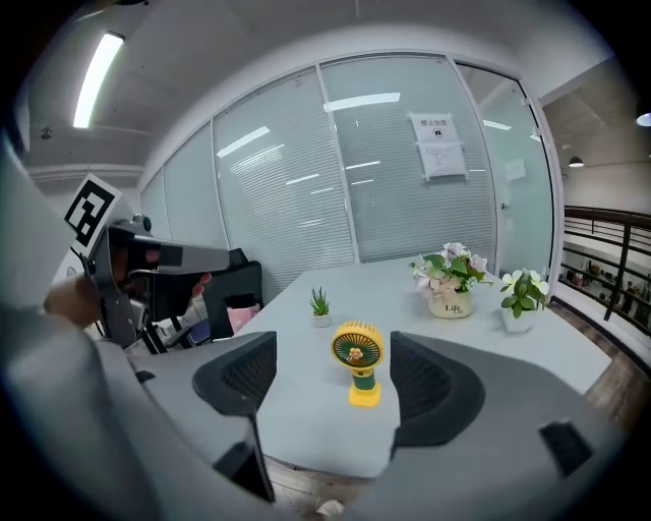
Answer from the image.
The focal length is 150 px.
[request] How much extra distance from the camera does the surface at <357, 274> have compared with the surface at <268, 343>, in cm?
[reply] about 77.2 cm
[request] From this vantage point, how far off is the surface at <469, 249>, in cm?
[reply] about 86.2 cm
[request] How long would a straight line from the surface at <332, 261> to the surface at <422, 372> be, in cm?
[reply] about 103.3 cm
